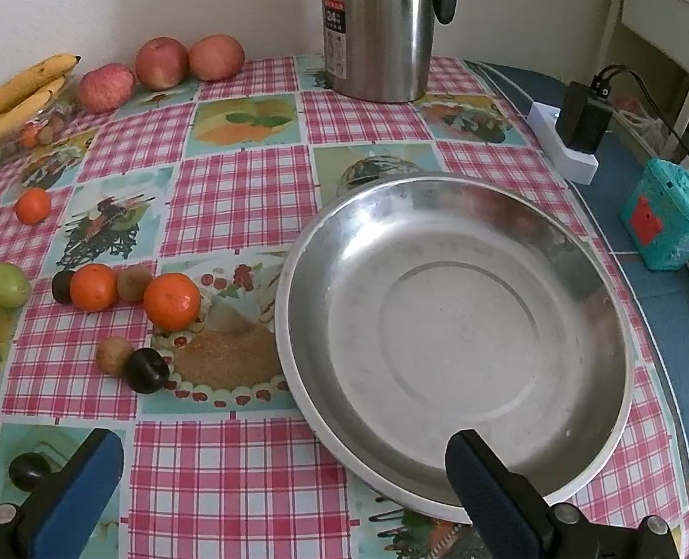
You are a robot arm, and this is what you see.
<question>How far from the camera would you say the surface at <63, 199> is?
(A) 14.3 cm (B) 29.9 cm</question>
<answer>B</answer>
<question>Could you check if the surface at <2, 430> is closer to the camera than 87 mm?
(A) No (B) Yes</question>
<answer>A</answer>
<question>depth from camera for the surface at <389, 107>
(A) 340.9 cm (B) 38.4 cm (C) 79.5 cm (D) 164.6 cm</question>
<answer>B</answer>
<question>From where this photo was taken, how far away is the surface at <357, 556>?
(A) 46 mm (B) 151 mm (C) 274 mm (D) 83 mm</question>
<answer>B</answer>
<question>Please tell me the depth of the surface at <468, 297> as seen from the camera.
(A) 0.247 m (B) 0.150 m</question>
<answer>A</answer>
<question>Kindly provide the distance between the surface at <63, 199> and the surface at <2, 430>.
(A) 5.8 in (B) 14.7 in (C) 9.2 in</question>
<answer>C</answer>
